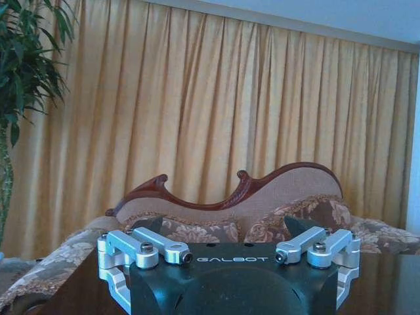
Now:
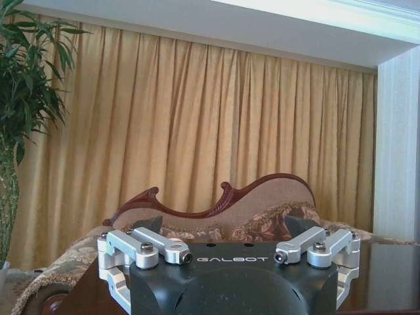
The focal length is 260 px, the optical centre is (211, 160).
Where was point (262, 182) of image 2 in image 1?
[283, 171]
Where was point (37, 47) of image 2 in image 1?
[30, 12]
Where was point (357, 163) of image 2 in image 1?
[388, 153]
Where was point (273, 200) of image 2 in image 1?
[297, 192]
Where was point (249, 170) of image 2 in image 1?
[267, 159]
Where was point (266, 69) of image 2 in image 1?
[288, 46]
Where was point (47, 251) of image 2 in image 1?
[48, 240]
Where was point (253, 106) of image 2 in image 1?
[274, 87]
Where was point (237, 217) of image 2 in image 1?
[255, 210]
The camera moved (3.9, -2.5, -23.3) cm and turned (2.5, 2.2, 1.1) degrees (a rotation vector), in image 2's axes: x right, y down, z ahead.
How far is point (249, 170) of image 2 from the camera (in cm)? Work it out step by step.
Match in image 1: (267, 159)
Lens distortion: small
Without the rotation = (267, 159) rotated by (-2.5, -2.2, -1.1) degrees = (257, 169)
Parallax in x = 257 - 249 = 8 px, too small to triangulate
Estimated depth ≈ 269.7 cm
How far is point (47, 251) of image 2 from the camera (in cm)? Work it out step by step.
Match in image 1: (48, 240)
Lens distortion: small
Without the rotation = (48, 240) rotated by (-2.5, -2.2, -1.1) degrees = (33, 258)
Parallax in x = 33 - 47 = -14 px
Pixels from centre = 33 - 211 = -178 px
Depth = (focal length × move right - pixels from centre × move ahead) / parallax = (260 × 3.9 - (-178) × (-23.3)) / (-14) = (1014 - 4147.4) / (-14) = -3133.4 / (-14) = 223.8 cm
